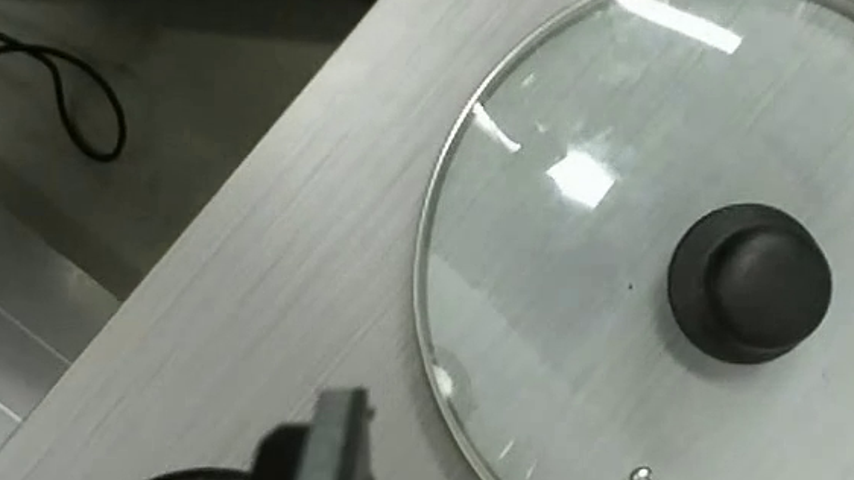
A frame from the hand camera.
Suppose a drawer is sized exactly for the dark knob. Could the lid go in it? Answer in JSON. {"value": "no"}
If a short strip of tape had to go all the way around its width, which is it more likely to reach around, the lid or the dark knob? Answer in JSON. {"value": "the dark knob"}
